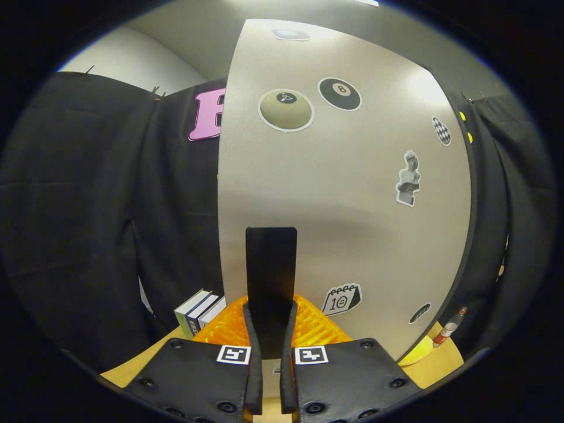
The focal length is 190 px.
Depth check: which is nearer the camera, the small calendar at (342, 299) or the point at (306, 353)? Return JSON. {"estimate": "point at (306, 353)"}
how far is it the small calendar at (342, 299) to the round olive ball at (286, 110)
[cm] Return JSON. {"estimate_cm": 22.1}
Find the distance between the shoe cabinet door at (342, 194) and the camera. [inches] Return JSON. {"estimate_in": 6.6}
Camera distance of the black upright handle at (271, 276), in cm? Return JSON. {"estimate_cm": 13.1}
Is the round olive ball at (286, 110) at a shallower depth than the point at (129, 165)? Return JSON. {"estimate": true}
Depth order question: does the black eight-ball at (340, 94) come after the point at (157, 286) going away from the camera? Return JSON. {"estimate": false}
